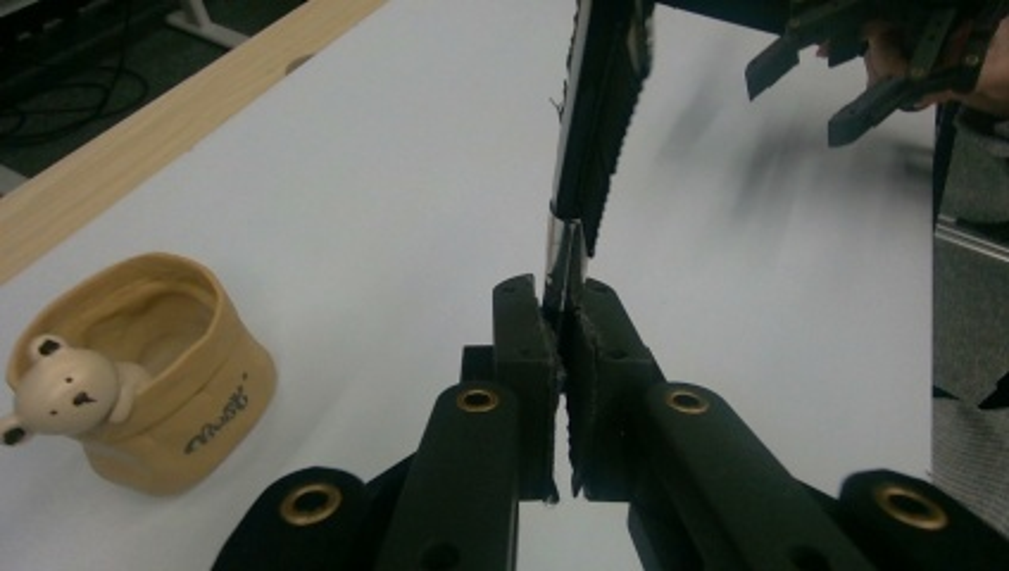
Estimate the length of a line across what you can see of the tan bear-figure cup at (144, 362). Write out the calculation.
True size ≈ 9.4 cm
Endpoints: (73, 291), (231, 449)
Size in pixels = √((231 - 73)² + (449 - 291)²) = 223 px
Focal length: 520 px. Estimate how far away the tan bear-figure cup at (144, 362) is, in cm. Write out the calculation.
Depth = focal length · true size / size in pixels = 520 · 9.4 / 223 = 21.9 cm
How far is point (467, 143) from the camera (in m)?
0.392
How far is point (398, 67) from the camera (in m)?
0.444
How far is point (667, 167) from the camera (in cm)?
38.9
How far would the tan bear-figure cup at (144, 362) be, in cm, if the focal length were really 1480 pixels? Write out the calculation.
Depth = focal length · true size / size in pixels = 1480 · 9.4 / 223 = 62.4 cm
